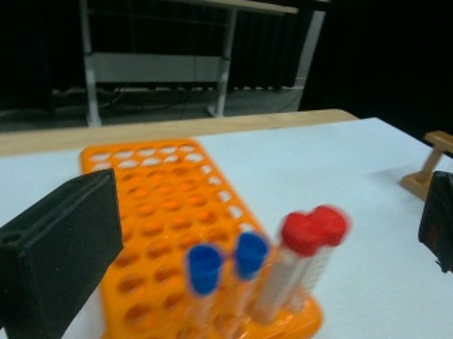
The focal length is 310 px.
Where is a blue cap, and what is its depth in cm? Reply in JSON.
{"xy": [252, 246], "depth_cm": 14.0}
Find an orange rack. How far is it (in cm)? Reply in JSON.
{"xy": [183, 209], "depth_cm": 25.5}
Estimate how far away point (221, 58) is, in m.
1.81
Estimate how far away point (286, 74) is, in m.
2.63
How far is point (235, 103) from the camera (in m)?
2.29
